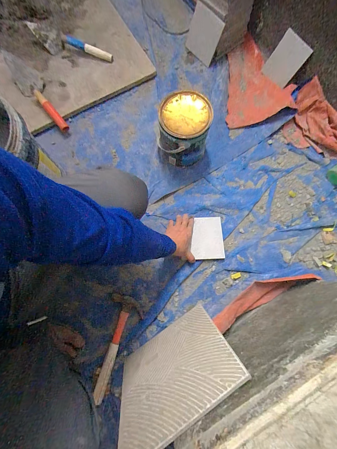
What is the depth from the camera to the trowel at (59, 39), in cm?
84.9
